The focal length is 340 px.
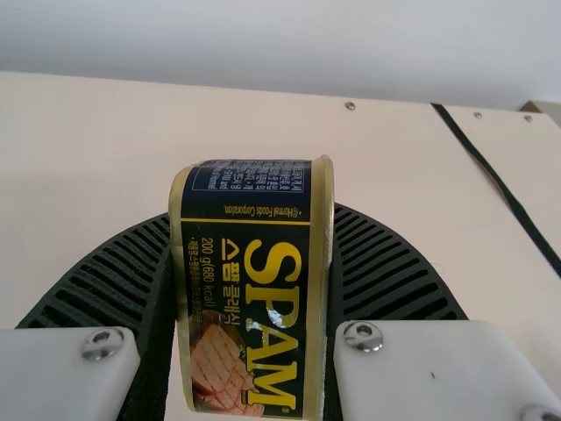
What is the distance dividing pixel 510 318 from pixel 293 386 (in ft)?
1.07

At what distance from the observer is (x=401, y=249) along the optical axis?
9.8 centimetres

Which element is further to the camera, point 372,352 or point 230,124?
point 230,124

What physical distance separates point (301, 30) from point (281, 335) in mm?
403

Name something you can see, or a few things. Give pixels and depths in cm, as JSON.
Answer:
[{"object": "can", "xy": [251, 290], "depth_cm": 10.3}]

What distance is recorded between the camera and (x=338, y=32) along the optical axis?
0.43m

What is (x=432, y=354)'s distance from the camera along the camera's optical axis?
6.2cm

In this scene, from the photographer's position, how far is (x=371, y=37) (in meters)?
0.46

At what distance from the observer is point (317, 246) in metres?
0.10

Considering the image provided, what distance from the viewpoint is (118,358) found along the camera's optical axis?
0.211 ft

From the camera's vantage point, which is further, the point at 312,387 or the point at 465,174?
the point at 465,174

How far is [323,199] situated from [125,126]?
0.936 feet

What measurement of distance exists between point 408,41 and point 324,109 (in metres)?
0.17

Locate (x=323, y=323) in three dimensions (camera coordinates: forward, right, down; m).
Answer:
(0.103, 0.013, 0.036)

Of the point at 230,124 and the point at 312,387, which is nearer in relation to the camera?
the point at 312,387

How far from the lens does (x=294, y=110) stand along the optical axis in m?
0.42

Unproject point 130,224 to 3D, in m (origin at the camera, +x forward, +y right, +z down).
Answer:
(0.269, -0.119, 0.016)

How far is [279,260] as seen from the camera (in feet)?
0.33
